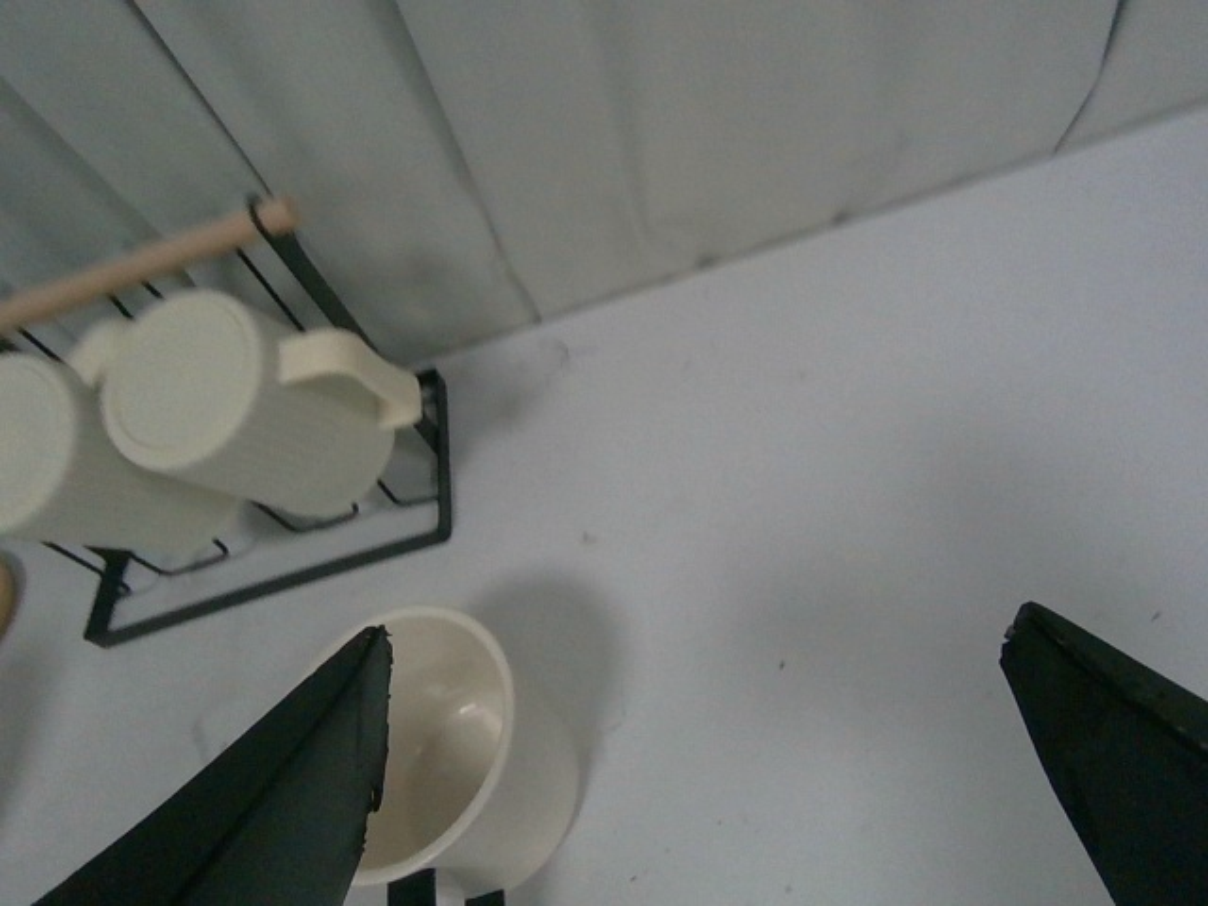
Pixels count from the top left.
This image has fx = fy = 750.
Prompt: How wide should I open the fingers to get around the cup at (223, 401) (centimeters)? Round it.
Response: 7 cm

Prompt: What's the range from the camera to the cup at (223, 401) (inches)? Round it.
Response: 11 in

